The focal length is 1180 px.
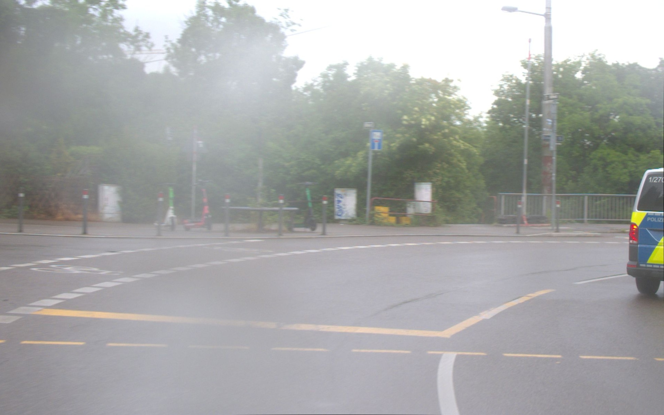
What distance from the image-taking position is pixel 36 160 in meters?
33.1

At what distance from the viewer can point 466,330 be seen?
13.1m

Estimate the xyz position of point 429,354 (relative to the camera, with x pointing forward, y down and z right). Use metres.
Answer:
(10.84, 1.38, 0.91)

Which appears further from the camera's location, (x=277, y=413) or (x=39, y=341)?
(x=39, y=341)

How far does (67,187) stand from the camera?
3297cm

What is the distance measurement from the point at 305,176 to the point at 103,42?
1411 centimetres

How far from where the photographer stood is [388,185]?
3989 centimetres

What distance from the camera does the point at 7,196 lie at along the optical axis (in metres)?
32.5

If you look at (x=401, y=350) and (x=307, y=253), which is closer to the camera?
(x=401, y=350)

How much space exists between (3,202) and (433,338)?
22829 mm

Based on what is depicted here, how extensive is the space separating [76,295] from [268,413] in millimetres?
6742

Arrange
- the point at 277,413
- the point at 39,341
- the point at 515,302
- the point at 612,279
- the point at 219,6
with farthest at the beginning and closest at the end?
the point at 219,6
the point at 612,279
the point at 515,302
the point at 39,341
the point at 277,413

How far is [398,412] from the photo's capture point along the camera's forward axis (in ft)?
26.3

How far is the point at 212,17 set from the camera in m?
57.6

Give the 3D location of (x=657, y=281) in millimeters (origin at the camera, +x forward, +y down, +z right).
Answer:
(16696, 1098, 4624)

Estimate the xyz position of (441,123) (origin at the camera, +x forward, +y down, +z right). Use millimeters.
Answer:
(39177, -2600, 3696)

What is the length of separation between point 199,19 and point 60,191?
2779cm

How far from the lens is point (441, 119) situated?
127ft

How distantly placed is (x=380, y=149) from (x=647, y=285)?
20927 mm

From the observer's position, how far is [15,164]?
107 ft

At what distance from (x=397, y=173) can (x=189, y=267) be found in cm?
2205

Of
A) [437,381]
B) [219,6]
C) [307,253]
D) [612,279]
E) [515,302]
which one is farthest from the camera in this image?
[219,6]
